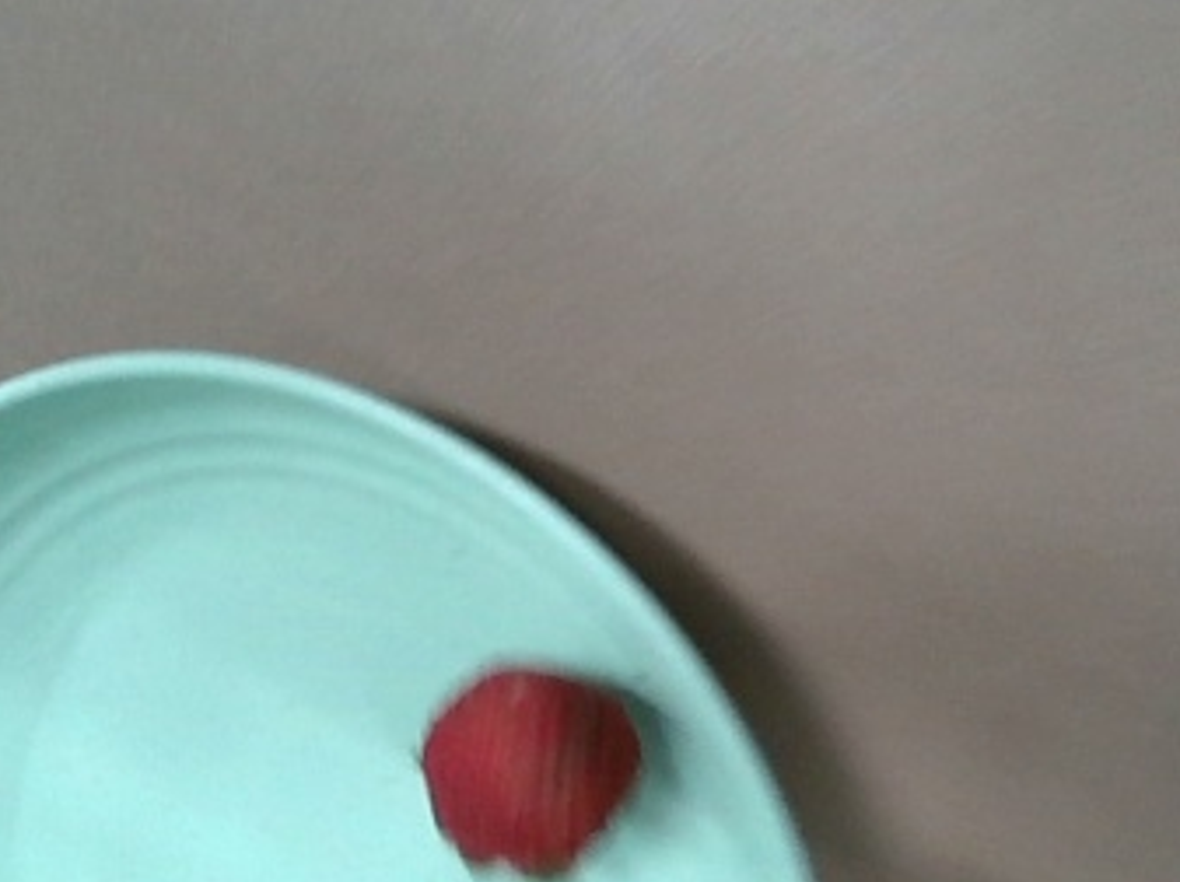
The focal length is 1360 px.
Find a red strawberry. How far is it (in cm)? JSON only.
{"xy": [533, 754], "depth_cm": 19.0}
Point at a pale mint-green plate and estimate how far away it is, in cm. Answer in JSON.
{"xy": [127, 642], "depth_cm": 23.7}
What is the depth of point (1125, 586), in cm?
18.4
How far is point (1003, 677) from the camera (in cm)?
19.1
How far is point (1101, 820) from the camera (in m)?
0.190
